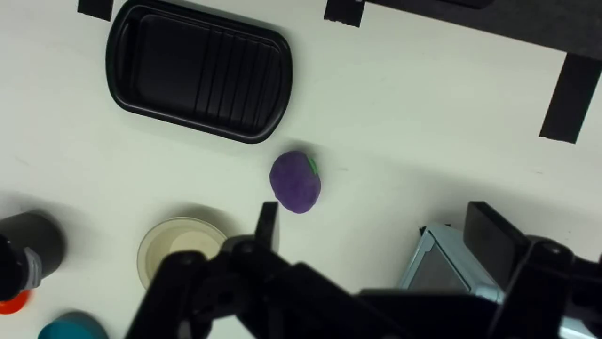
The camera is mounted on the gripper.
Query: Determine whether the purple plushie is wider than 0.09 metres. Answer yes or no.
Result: no
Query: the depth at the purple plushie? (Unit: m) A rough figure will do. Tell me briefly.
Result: About 0.45 metres from the camera.
